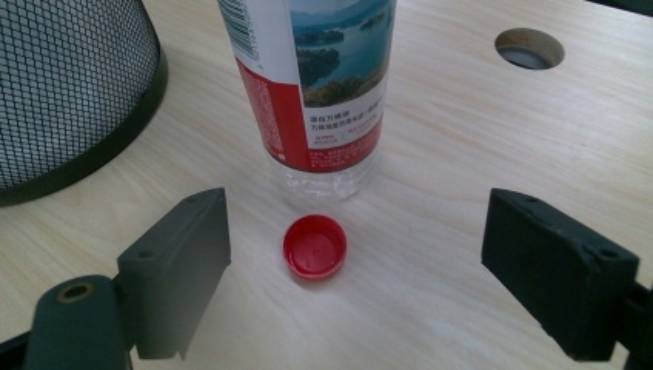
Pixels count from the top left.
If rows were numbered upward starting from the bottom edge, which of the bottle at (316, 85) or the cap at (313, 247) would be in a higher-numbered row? the bottle
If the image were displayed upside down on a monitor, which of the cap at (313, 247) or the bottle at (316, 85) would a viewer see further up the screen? the cap
